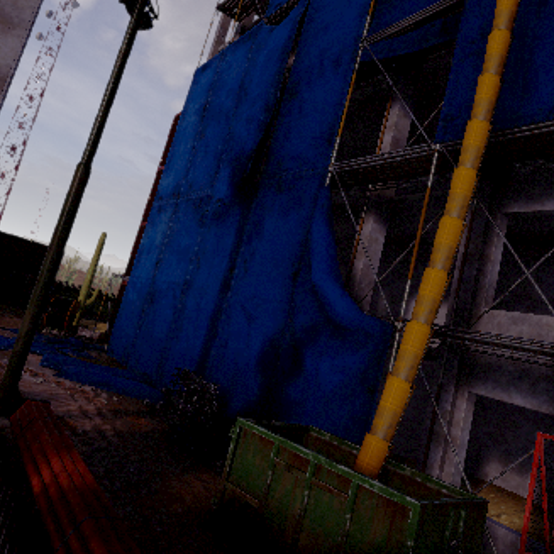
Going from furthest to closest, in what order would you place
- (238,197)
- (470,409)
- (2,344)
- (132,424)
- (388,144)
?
(2,344) > (238,197) > (388,144) > (132,424) > (470,409)

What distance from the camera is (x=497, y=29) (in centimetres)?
1009

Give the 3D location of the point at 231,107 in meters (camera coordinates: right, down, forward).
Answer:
(-1.97, -7.42, 23.01)

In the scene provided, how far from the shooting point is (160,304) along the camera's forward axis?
2348 cm

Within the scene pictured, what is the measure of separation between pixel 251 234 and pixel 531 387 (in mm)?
10044

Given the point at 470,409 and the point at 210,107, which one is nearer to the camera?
the point at 470,409

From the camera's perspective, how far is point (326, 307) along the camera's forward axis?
12.7 m

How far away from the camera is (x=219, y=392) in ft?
55.4

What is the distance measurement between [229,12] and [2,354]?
2180 centimetres

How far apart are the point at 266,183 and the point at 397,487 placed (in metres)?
11.4

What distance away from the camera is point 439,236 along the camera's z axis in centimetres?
961

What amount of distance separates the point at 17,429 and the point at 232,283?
8938 millimetres

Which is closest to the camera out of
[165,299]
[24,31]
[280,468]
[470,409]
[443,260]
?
[280,468]

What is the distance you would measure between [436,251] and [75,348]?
2117 centimetres

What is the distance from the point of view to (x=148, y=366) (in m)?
22.5

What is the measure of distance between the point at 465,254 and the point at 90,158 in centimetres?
888

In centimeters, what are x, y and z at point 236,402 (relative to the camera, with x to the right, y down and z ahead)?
(-113, 349, 1589)

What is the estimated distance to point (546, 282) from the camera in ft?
49.6

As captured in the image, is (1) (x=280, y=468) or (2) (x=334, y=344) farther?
(2) (x=334, y=344)

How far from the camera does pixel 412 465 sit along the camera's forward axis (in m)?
16.9

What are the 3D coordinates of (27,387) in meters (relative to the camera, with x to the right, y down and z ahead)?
(-6.99, 3.02, 15.86)

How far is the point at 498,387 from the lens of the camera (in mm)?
11104

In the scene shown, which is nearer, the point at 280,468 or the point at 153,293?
the point at 280,468
